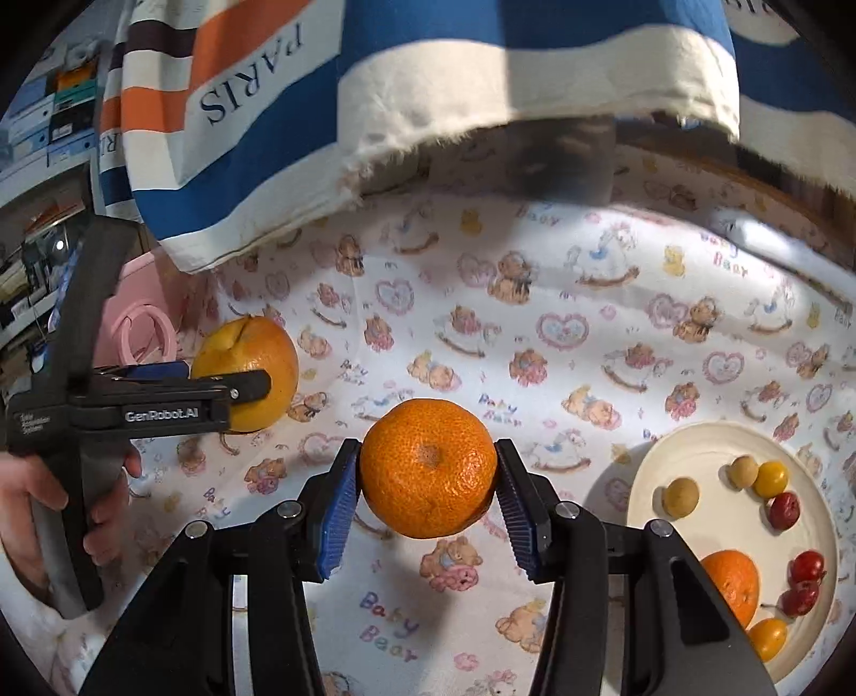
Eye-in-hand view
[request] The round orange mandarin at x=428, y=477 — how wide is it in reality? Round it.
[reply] 5 centimeters.
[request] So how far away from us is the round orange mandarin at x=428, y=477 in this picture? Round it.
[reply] 10 centimeters.
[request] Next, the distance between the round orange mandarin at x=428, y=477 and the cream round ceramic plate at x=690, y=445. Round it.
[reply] 19 centimeters.
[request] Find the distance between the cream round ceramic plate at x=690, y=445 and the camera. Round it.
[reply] 16 centimeters.
